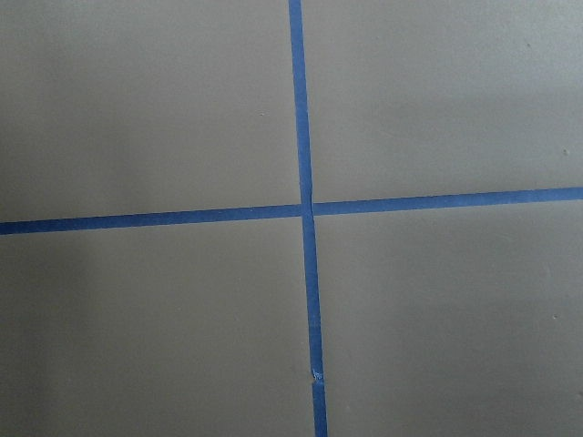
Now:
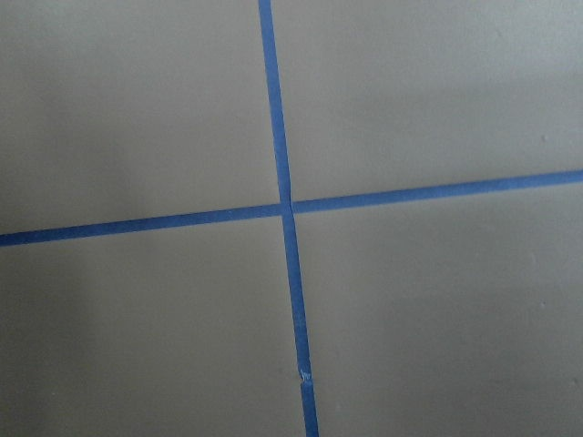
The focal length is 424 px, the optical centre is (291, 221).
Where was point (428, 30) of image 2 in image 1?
[457, 38]
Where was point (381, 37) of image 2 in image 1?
[410, 43]
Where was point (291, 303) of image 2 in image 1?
[306, 303]
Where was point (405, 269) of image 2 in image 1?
[421, 275]
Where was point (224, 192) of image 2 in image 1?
[245, 190]
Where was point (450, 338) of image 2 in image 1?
[462, 345]
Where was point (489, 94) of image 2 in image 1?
[514, 105]
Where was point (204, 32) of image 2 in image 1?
[232, 28]
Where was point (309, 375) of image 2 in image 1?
[321, 375]
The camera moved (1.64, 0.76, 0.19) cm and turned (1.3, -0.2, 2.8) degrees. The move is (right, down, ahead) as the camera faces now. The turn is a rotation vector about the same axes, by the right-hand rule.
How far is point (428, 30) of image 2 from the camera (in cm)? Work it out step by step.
In image 1: (457, 38)
Lens distortion: small
Without the rotation = (457, 38) rotated by (-1.3, 0.2, -2.8) degrees = (448, 41)
Shift in x = 448 - 428 = 20 px
Pixels from centre = 448 - 291 = 157 px
Depth = (focal length * move right - pixels from centre * move ahead) / shift = (424 * 1.64 - 157 * 0.19) / 20 = (695.36 - 29.83) / 20 = 665.53 / 20 = 33.3 cm
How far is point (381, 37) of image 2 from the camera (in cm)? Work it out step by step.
In image 1: (410, 43)
Lens distortion: small
Without the rotation = (410, 43) rotated by (-1.3, 0.2, -2.8) degrees = (402, 48)
Shift in x = 402 - 381 = 21 px
Pixels from centre = 402 - 291 = 111 px
Depth = (focal length * move right - pixels from centre * move ahead) / shift = (424 * 1.64 - 111 * 0.19) / 21 = (695.36 - 21.09) / 21 = 674.27 / 21 = 32.1 cm
